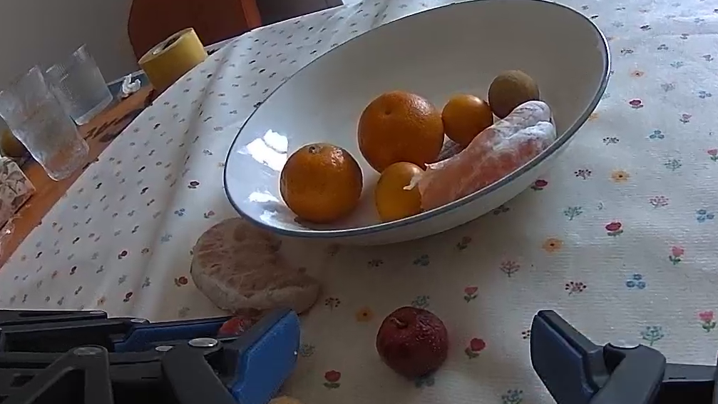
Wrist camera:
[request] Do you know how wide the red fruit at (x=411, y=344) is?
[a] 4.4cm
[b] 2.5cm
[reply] [b] 2.5cm
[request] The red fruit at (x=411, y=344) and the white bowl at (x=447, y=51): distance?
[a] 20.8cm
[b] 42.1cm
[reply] [a] 20.8cm
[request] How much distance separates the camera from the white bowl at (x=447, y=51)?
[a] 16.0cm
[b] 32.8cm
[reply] [b] 32.8cm
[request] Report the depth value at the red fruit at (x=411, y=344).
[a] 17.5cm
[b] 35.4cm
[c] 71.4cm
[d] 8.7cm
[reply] [a] 17.5cm
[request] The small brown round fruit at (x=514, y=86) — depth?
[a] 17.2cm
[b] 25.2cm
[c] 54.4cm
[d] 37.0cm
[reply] [b] 25.2cm
